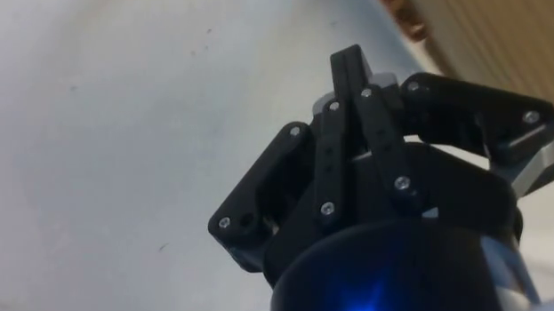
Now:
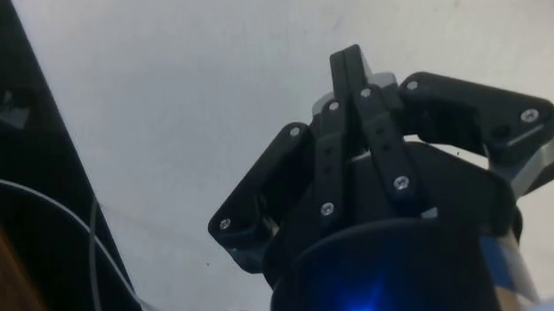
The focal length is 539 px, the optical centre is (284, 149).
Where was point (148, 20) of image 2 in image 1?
[30, 135]
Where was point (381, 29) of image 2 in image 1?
[253, 133]
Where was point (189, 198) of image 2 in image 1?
[82, 294]
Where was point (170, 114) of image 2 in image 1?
[58, 217]
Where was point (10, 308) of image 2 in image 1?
out of view
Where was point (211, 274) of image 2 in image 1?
out of view
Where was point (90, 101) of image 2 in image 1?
out of view
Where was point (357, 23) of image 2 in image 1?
[231, 129]
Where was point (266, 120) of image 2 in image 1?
[155, 215]
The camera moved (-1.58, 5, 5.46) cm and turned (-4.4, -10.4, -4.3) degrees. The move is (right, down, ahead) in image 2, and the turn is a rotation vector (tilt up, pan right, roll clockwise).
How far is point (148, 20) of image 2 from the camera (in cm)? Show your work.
In image 1: (30, 135)
Lens distortion: small
With the camera's turn undone = (30, 135) rotated by (4.4, 10.4, 4.3) degrees = (143, 81)
Disparity in y = 81 - 20 = 61 px
Pixels from centre = 81 - 149 = -68 px
Depth = (focal length * move down - pixels from centre * move ahead) / disparity = (539 * 5 - (-68) * 5.46) / 61 = (2695 - (-371.28)) / 61 = 3066.28 / 61 = 50.3 cm
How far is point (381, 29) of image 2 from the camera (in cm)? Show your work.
In image 1: (253, 133)
Lens distortion: small
With the camera's turn undone = (253, 133) rotated by (4.4, 10.4, 4.3) degrees = (354, 92)
Disparity in y = 92 - 29 = 63 px
Pixels from centre = 92 - 149 = -57 px
Depth = (focal length * move down - pixels from centre * move ahead) / disparity = (539 * 5 - (-57) * 5.46) / 63 = (2695 - (-311.22)) / 63 = 3006.22 / 63 = 47.7 cm
